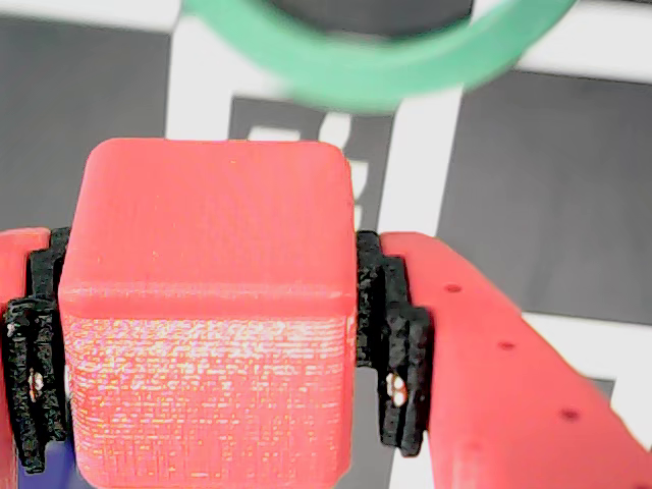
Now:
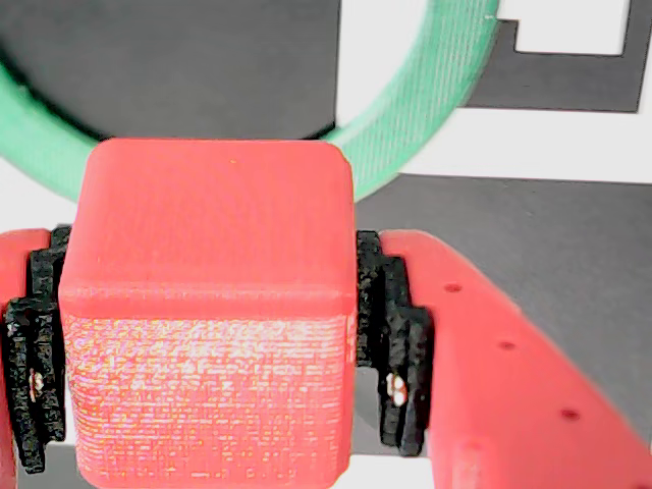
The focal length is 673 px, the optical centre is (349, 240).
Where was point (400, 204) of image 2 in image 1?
[460, 172]
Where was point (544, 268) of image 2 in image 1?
[555, 224]
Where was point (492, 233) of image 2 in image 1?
[521, 197]
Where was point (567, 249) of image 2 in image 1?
[572, 211]
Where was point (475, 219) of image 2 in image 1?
[510, 186]
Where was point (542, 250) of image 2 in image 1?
[555, 211]
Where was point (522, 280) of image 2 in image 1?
[539, 232]
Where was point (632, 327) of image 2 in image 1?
[615, 272]
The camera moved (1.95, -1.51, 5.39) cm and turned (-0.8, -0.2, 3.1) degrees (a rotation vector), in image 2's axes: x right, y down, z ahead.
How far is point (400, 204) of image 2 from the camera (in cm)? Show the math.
Match in image 1: (460, 172)
Lens distortion: small
Without the rotation = (460, 172) rotated by (0.8, 0.2, -3.1) degrees = (458, 156)
Disparity in x = 458 - 400 = 58 px
Pixels from centre = 458 - 349 = 109 px
Depth = (focal length * move right - pixels from centre * move ahead) / disparity = (673 * 1.95 - 109 * 5.39) / 58 = (1312.35 - 587.51) / 58 = 724.84 / 58 = 12.5 cm
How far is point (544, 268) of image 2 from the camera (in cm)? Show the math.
Match in image 1: (555, 224)
Lens distortion: small
Without the rotation = (555, 224) rotated by (0.8, 0.2, -3.1) degrees = (556, 203)
Disparity in y = 203 - 268 = -65 px
Pixels from centre = 203 - 240 = -37 px
Depth = (focal length * move down - pixels from centre * move ahead) / disparity = (673 * (-1.51) - (-37) * 5.39) / (-65) = (-1016.23 - (-199.43)) / (-65) = -816.8 / (-65) = 12.6 cm
